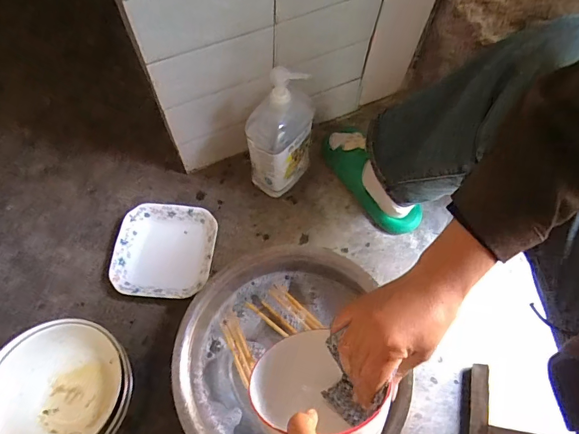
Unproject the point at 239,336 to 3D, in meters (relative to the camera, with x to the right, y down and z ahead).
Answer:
(-0.081, 0.195, 0.646)

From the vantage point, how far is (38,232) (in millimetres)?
779

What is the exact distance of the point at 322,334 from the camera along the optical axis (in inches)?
16.82

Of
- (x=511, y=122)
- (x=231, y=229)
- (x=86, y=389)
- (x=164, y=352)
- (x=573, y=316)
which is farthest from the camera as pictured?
(x=231, y=229)

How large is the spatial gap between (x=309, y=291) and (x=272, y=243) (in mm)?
128

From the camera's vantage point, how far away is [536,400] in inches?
22.76

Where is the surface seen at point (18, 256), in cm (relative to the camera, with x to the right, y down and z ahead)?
(-51.2, 7.5, 75.0)

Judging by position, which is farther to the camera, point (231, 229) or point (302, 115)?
point (231, 229)

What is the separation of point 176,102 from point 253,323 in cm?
37.9

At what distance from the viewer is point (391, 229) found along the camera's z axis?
2.571 feet

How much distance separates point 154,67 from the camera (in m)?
0.559

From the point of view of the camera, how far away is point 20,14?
98.9 cm

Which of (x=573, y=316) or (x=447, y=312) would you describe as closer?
(x=447, y=312)

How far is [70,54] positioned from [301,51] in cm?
60.6

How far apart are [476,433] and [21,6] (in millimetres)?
1351

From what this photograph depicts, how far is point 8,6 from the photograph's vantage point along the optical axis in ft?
3.308

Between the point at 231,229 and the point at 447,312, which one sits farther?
the point at 231,229

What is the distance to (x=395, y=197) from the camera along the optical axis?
0.712 meters

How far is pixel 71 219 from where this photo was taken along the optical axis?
798 millimetres

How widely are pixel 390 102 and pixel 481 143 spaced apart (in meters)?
0.522

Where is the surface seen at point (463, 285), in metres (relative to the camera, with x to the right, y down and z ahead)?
(0.151, 0.060, 0.347)

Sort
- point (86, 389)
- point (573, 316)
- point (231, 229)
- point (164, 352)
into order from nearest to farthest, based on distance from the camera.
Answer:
point (573, 316) < point (86, 389) < point (164, 352) < point (231, 229)

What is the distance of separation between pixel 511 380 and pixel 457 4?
2.069ft
